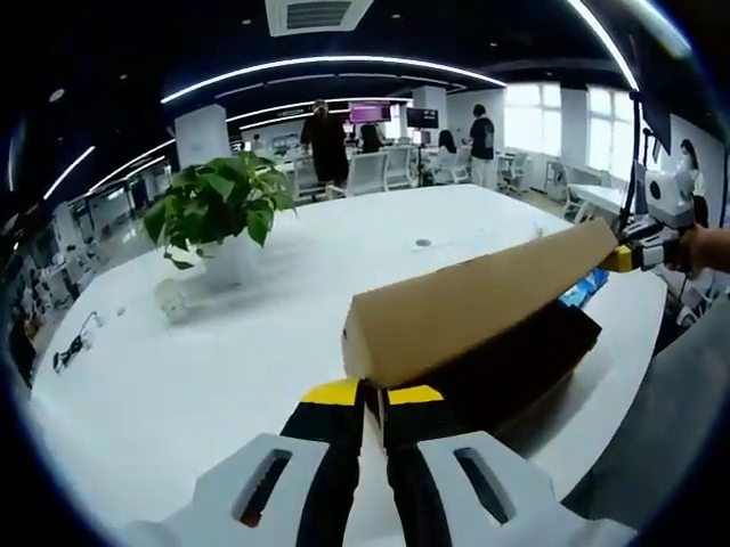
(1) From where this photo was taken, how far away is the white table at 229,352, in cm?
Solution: 32.7
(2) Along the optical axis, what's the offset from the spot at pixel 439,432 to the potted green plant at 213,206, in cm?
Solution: 29.9
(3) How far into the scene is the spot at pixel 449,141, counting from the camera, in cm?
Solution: 289.6
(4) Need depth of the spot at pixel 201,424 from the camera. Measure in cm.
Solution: 21.1
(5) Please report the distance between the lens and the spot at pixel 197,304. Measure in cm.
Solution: 44.0
